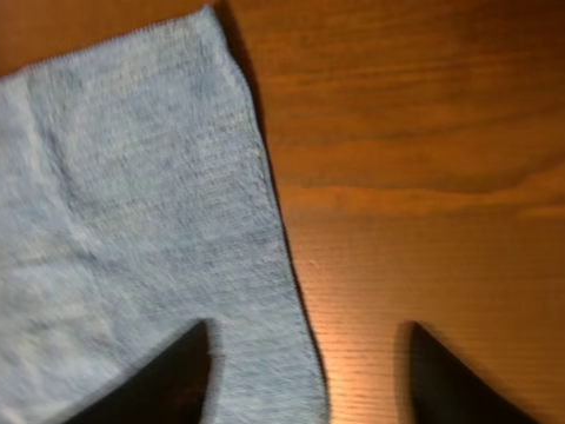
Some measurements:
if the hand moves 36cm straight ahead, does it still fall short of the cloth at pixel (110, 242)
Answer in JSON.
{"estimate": false}

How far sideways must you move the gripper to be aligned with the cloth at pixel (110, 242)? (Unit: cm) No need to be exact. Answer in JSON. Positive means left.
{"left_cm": 14}

